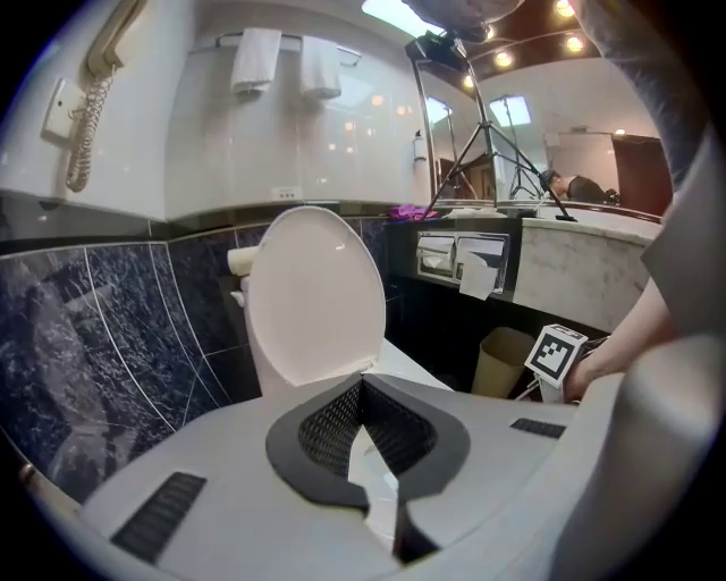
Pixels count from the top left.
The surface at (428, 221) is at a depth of 22 in.
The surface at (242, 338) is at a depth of 21 in.
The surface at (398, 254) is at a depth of 28 in.
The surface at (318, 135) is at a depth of 20 in.
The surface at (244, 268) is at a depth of 17 in.
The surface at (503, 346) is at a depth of 26 in.
